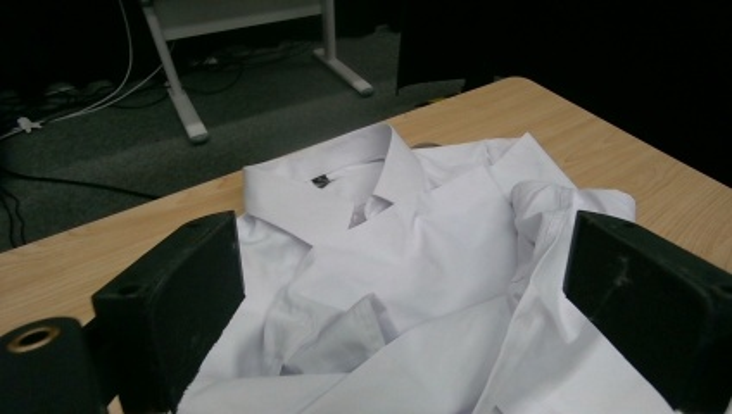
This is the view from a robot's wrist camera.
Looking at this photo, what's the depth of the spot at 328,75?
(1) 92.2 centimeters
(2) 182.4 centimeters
(2)
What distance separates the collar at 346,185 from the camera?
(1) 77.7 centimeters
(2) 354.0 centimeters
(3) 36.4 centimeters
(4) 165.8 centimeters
(3)
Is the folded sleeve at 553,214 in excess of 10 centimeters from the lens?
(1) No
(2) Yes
(2)
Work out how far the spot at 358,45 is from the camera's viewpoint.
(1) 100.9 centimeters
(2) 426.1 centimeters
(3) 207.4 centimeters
(3)
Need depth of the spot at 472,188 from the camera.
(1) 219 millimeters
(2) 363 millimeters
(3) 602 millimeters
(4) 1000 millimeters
(2)
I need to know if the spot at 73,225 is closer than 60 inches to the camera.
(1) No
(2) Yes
(2)
